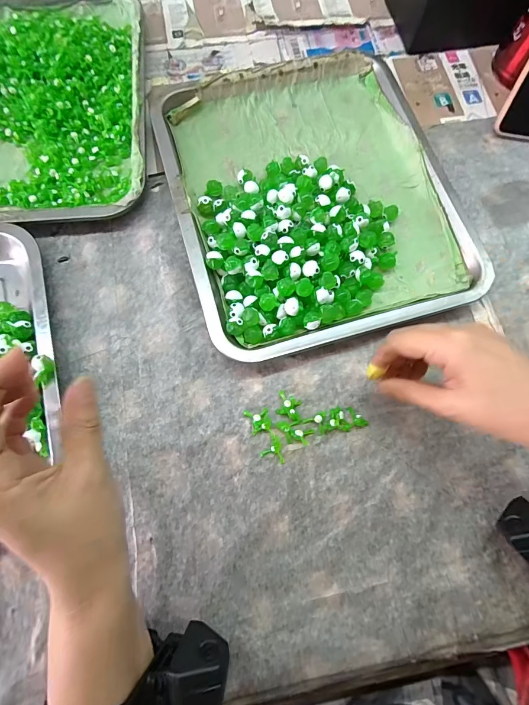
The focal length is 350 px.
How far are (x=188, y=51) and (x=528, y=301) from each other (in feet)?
1.507

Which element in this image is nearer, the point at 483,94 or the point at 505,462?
the point at 505,462

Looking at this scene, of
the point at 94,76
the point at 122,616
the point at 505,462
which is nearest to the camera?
the point at 122,616

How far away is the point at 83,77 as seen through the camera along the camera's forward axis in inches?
14.58

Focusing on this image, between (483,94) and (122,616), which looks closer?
(122,616)

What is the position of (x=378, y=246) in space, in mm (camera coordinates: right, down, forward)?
(109, -101, 331)

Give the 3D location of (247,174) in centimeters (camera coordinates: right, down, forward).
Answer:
(-1.7, -17.7, 34.5)

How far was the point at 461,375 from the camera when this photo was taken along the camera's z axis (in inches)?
8.31

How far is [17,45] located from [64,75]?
0.057 m

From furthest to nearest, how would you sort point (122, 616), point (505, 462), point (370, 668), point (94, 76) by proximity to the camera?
point (94, 76), point (505, 462), point (370, 668), point (122, 616)

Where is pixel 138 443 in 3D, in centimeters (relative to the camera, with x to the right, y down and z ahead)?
(-10.3, 7.5, 28.5)

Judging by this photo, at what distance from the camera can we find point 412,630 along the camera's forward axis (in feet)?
0.824

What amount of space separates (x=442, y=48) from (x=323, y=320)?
1.281ft

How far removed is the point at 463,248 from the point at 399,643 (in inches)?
12.99

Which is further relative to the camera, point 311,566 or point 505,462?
point 505,462

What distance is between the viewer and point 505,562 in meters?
0.266

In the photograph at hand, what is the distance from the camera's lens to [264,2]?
0.427 meters

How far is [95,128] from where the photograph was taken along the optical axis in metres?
0.357

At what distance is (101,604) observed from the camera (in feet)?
0.596

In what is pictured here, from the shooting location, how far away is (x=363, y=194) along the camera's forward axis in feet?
1.169

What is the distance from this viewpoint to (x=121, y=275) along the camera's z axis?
32.6cm

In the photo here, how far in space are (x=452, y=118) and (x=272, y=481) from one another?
0.432 meters

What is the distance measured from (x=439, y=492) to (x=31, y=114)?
1.721ft
